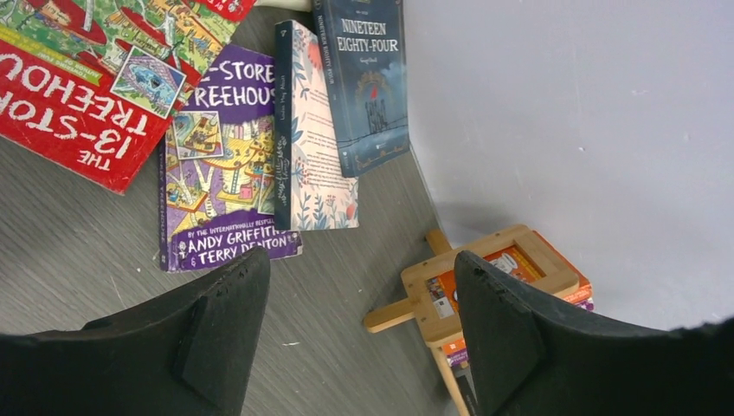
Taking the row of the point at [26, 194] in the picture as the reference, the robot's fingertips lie below it.
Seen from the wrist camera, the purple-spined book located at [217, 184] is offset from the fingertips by 5 in to the left.
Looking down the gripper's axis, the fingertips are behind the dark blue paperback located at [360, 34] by 14 in.
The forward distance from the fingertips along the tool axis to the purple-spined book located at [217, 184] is 6 in.
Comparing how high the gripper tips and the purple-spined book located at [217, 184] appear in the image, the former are lower.
